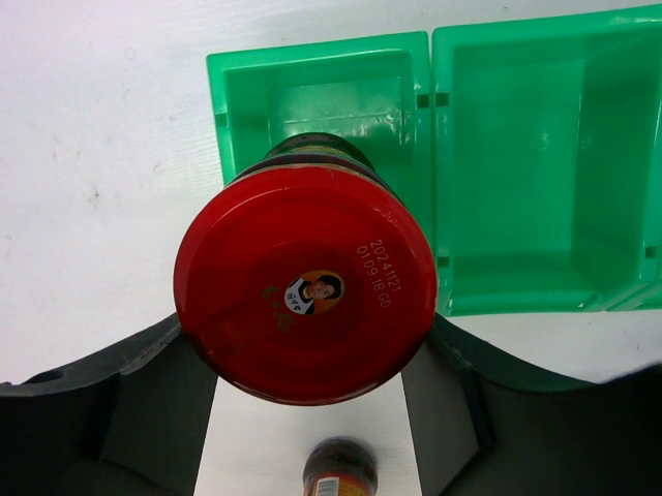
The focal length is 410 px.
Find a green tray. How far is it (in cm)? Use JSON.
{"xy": [515, 145], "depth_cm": 28.4}
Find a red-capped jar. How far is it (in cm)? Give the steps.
Position in the image: (306, 276)
Edges: (227, 186), (383, 383)
Size in pixels = √((383 - 227)² + (383 - 186)²) = 251 px
True size ≈ 6.4 cm
Distance = focal length × true size / size in pixels = 410 × 6.4 / 251 = 10.5 cm
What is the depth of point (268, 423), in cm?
37.2
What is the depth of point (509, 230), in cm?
30.0
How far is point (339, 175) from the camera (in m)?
0.09
